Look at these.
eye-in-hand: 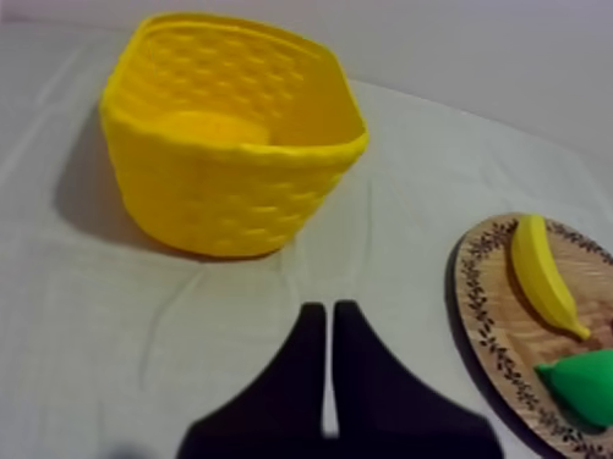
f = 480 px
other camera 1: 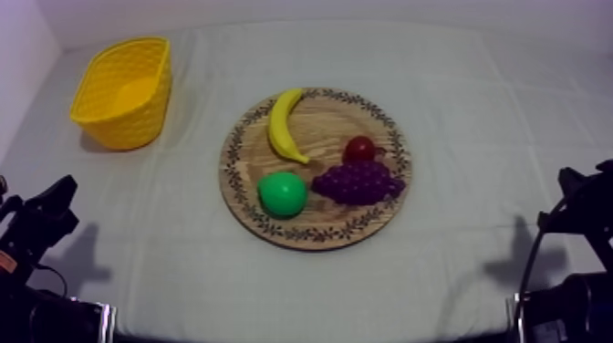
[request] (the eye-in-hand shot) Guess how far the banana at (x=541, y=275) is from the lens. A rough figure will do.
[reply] about 41 cm
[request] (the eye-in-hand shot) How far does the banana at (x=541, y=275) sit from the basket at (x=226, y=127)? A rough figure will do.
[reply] about 35 cm
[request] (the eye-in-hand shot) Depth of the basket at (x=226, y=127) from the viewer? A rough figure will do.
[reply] about 49 cm
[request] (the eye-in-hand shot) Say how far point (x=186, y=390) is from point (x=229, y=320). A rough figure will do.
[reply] about 7 cm
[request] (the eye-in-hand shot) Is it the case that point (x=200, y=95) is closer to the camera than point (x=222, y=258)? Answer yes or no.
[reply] no
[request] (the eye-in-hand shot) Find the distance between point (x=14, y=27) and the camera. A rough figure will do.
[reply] about 59 cm
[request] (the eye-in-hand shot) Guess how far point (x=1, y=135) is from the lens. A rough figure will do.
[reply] about 41 cm
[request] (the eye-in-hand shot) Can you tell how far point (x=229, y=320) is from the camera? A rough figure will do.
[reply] about 33 cm
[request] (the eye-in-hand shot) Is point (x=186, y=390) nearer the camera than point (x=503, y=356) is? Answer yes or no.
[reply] yes
